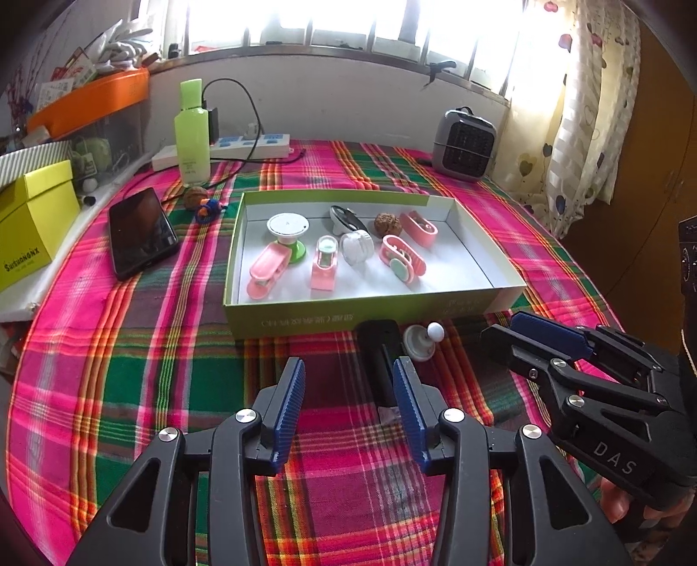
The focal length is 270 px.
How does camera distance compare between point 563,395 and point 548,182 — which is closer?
point 563,395

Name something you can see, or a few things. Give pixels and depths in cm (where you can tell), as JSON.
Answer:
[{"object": "clear jar", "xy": [357, 248]}, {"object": "yellow box", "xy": [30, 226]}, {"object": "black phone", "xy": [139, 230], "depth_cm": 21.6}, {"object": "walnut", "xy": [385, 224], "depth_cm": 25.0}, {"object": "small blue-orange toy", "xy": [207, 209], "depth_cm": 24.9}, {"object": "green-walled box", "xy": [370, 304], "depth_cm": 16.8}]

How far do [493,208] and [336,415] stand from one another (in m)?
0.417

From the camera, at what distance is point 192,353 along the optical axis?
6.15 inches

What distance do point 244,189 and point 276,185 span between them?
4.3cm

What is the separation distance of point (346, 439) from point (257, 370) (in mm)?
69

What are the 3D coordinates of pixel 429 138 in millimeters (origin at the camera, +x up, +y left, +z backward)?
(418, -215, -599)

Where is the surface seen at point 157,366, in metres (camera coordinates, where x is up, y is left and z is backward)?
(-0.048, 0.130, -0.144)

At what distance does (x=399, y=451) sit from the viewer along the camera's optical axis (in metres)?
0.136

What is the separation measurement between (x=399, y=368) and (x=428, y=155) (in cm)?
56.2

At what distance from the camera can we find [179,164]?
10.94 inches

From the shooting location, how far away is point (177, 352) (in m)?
0.155

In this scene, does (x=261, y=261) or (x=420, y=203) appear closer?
(x=261, y=261)

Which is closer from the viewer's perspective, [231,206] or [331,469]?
[331,469]

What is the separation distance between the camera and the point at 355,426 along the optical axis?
0.144 metres

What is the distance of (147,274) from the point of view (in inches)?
7.68

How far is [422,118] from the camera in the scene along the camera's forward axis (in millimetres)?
556

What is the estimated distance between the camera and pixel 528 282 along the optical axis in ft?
0.867
